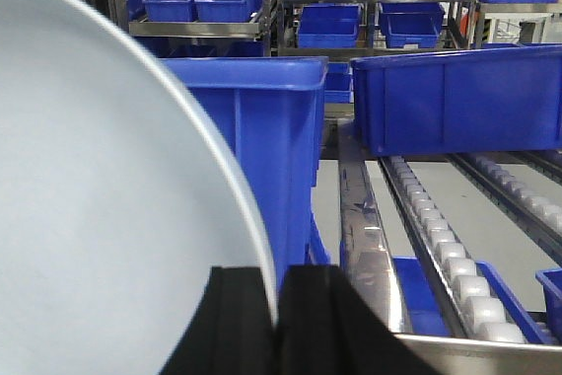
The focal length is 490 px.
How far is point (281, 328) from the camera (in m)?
0.089
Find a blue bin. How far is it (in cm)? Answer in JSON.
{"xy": [515, 99], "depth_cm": 80.3}
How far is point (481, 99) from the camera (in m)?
0.809
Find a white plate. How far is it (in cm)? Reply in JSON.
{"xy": [104, 194], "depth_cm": 13.6}
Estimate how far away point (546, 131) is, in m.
0.814
